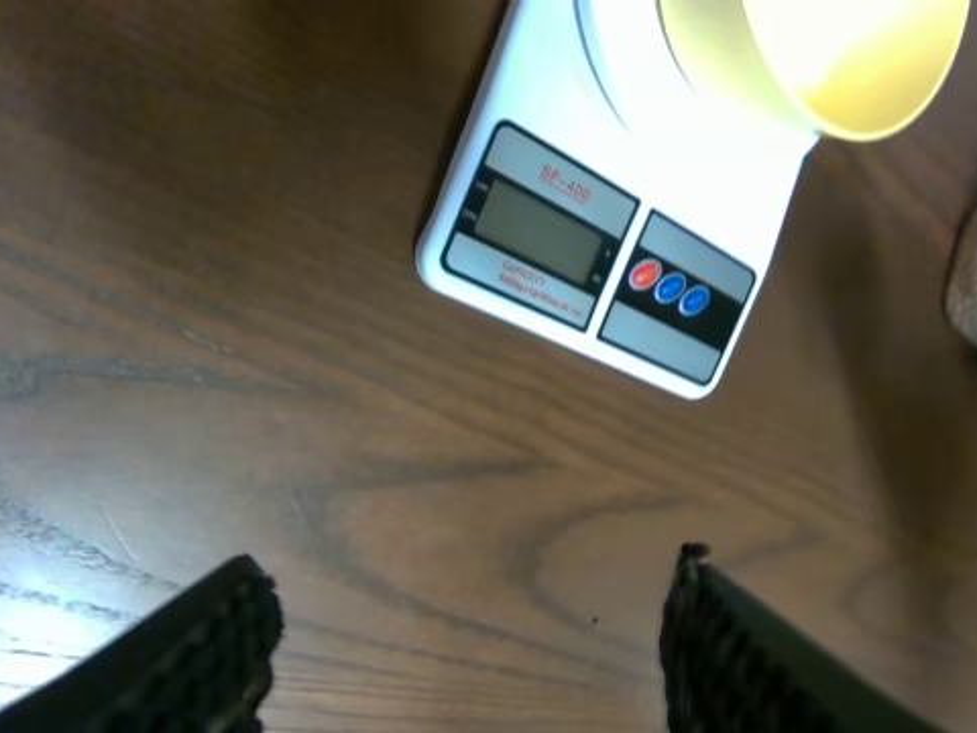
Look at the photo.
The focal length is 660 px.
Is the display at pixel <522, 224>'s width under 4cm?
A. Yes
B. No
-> A
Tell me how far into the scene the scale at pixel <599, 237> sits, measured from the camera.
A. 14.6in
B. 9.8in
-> B
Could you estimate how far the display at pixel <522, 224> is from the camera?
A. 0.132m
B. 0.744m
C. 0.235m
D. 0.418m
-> C
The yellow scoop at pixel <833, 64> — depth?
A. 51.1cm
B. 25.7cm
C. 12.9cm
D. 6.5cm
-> B
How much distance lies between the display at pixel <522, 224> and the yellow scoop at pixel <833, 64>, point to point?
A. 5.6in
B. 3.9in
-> A
